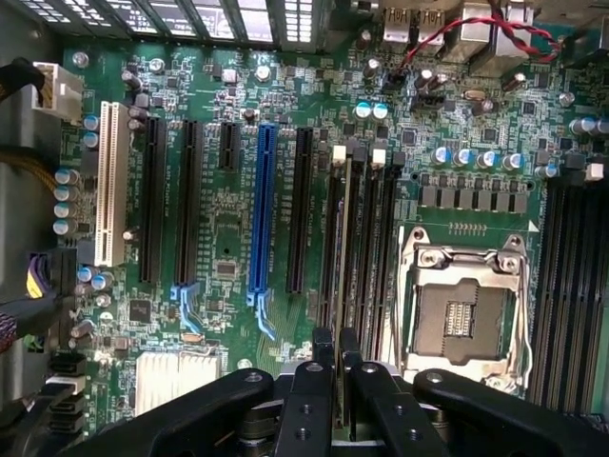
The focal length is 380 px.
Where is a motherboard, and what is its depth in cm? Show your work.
Pixel: (267, 195)
Endpoints: (60, 237), (542, 220)
Size in pixels = sqrt((542 - 60)^2 + (237 - 220)^2) = 482 px
Actual size: about 27.1 cm
Depth = focal length * actual size / size in pixels = 380 * 27.1 / 482 = 21.4 cm
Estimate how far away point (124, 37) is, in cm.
20.1
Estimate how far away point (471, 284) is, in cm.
21.0
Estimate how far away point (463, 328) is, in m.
0.212
